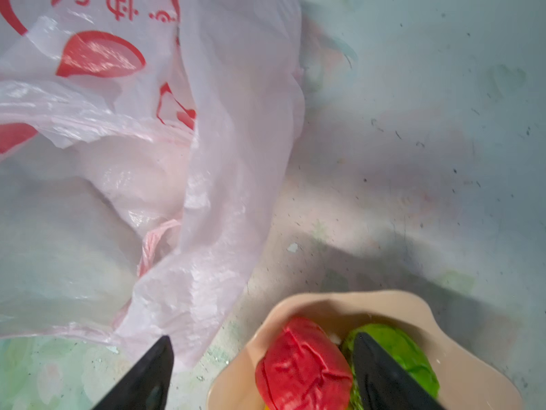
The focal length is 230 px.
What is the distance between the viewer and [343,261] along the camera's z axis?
0.852 ft

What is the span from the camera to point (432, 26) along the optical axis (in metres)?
0.29

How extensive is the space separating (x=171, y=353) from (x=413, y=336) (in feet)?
0.69

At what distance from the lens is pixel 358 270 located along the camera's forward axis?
0.26m

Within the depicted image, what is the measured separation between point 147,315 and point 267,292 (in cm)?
14.1

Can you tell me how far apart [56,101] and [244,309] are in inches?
9.06

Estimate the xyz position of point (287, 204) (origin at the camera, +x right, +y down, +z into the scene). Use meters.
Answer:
(0.015, 0.000, 0.265)

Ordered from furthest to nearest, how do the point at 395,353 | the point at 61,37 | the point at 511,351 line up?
the point at 511,351
the point at 395,353
the point at 61,37

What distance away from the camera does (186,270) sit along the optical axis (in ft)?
0.47

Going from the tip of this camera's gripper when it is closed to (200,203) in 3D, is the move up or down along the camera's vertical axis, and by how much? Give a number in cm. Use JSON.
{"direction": "up", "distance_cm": 5.4}

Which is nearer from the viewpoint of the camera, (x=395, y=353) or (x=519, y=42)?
(x=395, y=353)

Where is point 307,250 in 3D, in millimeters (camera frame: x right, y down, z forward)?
(38, 48, 261)

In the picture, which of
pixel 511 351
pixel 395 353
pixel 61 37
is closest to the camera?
pixel 61 37

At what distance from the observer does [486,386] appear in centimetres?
19.0

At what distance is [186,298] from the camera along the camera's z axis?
0.15m

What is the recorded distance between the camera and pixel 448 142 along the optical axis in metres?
0.27

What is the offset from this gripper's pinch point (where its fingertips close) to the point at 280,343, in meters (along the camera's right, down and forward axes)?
(0.012, 0.047, 0.084)

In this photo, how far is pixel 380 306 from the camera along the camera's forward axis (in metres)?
0.20

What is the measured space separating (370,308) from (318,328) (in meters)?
0.05

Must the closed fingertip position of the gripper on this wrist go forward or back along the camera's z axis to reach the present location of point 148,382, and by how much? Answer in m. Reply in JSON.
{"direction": "back", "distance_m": 0.023}

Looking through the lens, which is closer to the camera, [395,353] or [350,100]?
[395,353]

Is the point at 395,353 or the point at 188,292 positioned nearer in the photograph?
the point at 188,292

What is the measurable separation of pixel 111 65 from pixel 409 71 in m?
0.30

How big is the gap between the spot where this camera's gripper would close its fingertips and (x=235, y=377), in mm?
141

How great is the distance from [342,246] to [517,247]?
0.18 m

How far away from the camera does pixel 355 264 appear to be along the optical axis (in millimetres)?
259

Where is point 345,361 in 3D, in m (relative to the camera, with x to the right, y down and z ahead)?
(0.054, 0.110, 0.175)
